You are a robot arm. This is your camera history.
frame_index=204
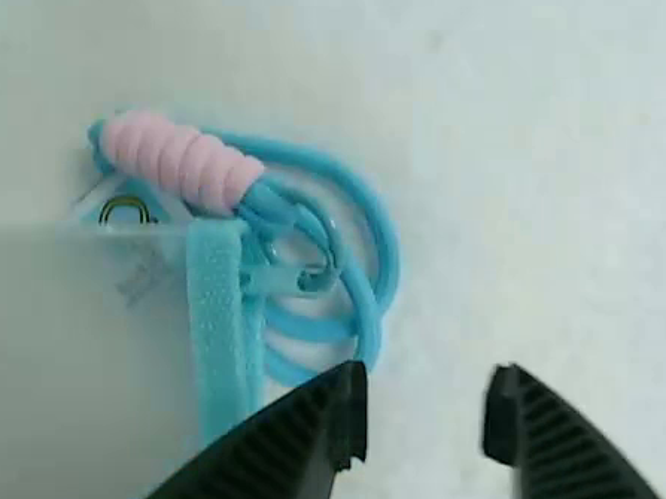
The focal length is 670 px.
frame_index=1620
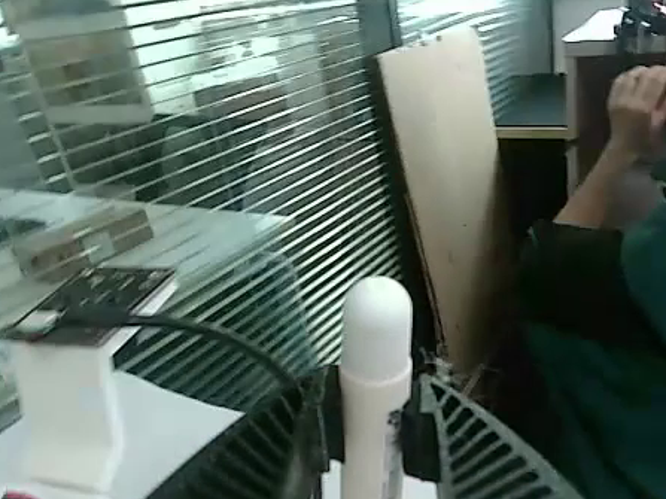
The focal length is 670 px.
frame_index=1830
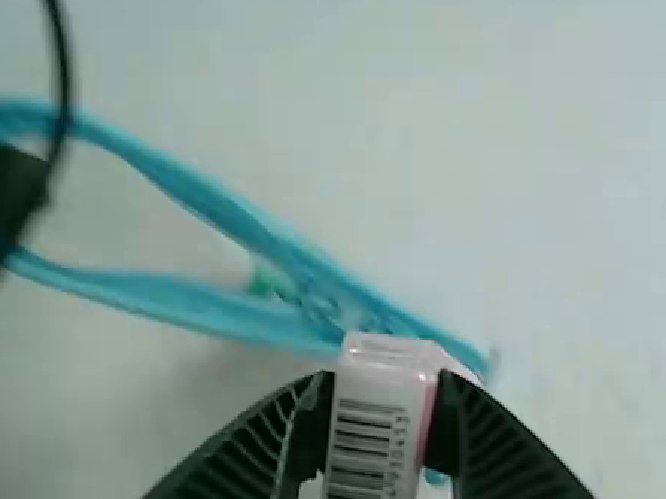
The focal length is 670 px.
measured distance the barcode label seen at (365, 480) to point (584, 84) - 309 mm
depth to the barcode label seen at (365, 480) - 125 mm
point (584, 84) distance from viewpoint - 369 mm
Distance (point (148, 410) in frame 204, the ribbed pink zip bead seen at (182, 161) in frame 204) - 71 mm
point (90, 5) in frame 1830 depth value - 512 mm
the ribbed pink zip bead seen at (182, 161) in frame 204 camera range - 179 mm
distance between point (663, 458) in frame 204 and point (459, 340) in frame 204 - 67 mm
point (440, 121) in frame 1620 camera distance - 1223 mm
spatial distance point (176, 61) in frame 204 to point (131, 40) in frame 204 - 13 mm
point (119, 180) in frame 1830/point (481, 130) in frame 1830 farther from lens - point (119, 180) in frame 1830
